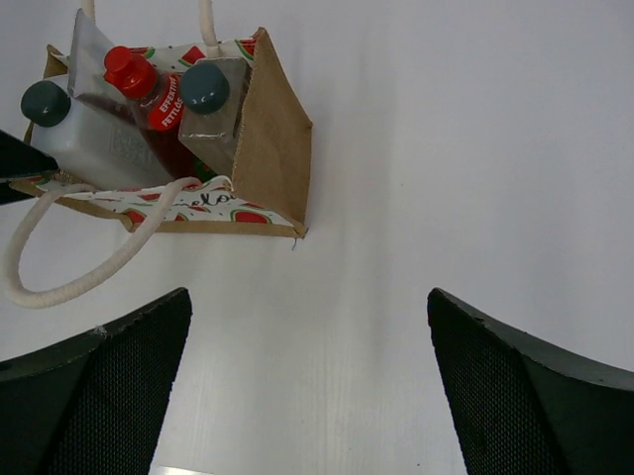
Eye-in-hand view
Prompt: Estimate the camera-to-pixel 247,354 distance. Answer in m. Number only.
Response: 0.404

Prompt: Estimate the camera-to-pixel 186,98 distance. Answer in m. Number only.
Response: 0.271

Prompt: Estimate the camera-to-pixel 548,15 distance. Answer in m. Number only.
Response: 0.420

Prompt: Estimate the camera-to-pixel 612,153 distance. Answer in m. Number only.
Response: 0.373

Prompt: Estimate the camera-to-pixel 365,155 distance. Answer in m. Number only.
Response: 0.425

